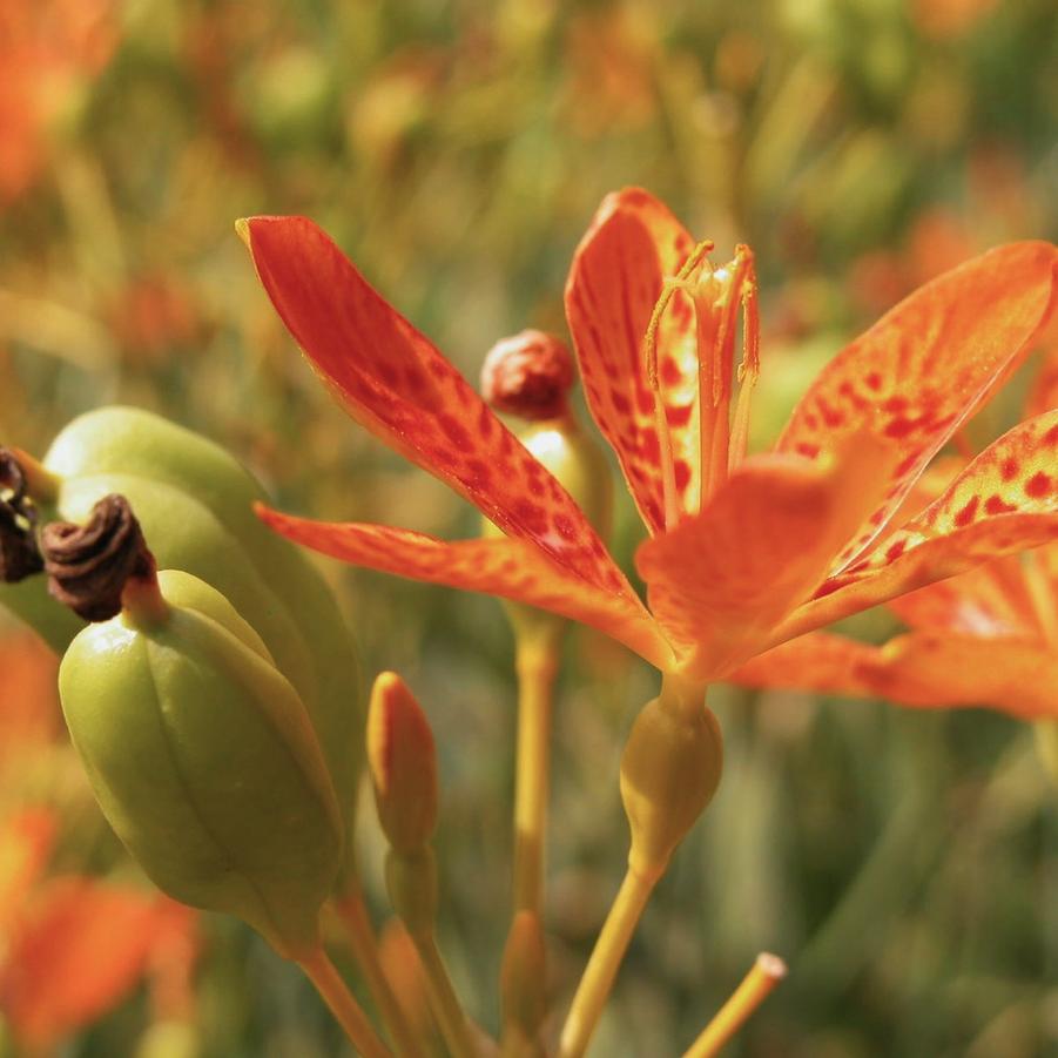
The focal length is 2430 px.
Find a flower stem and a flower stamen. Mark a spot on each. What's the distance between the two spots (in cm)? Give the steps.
Flower stem: at (533, 767), depth ≈ 17.2 cm
Flower stamen: at (655, 381), depth ≈ 17.0 cm
Offset in the image plane ≈ 2.8 cm
Depth offset = 17.2 - 17.0 = 0.2 cm
Straight-line distance = √(offset in the image plane² + depth offset²) = √(2.8² + 0.2²) = 2.8 cm
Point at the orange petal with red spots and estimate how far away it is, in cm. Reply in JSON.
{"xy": [486, 575], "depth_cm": 14.1}
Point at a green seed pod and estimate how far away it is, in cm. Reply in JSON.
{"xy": [207, 759], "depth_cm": 14.3}
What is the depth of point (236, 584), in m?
0.157
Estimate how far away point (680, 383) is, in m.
0.187
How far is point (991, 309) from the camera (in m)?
0.170
